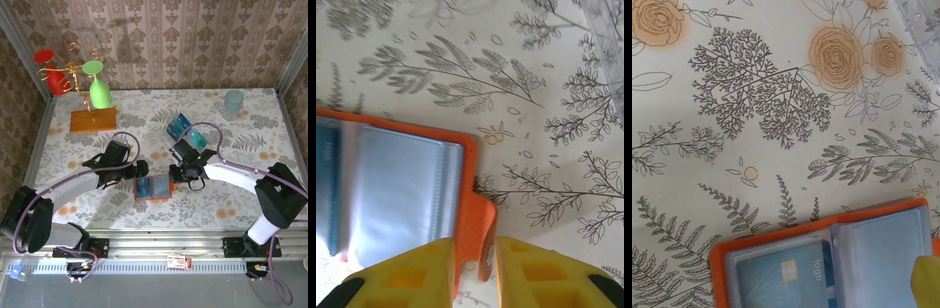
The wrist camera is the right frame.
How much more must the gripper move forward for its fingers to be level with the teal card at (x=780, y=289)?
1.4 in
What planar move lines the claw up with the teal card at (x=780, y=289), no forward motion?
Right by 0.3 in and down by 2.0 in
